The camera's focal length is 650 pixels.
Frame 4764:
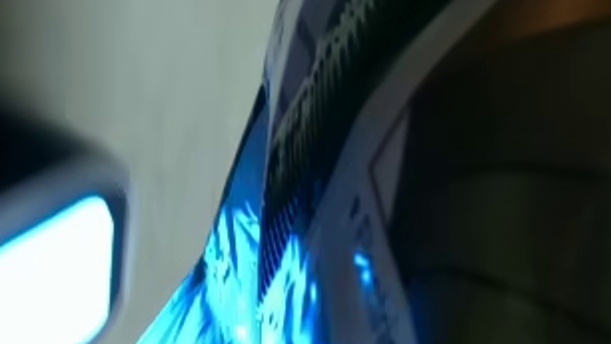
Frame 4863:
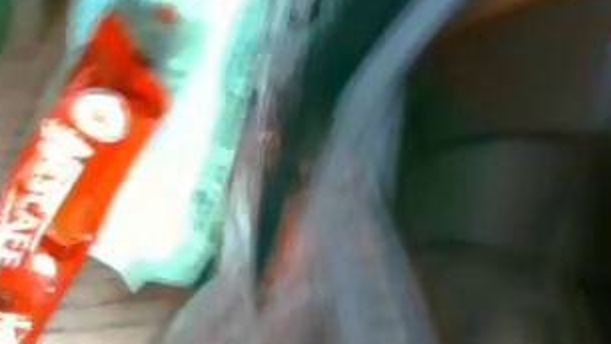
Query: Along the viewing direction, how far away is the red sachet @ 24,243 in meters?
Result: 0.192 m or so.
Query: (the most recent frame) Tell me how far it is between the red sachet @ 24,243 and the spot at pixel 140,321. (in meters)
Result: ~0.053 m
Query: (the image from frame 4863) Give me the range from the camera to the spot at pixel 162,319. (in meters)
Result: I'd estimate 0.229 m.
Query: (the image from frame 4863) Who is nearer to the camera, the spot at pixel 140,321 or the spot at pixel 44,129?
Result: I'd say the spot at pixel 44,129.
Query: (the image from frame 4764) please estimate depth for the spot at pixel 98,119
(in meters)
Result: Depth: 0.244 m.
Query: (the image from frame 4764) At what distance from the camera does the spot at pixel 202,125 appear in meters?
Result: I'd say 0.235 m.
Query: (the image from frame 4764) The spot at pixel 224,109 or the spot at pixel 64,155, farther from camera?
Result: The spot at pixel 224,109.
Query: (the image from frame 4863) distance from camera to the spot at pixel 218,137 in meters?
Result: The depth is 0.196 m.
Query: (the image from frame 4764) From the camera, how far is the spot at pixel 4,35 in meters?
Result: Roughly 0.241 m from the viewpoint.
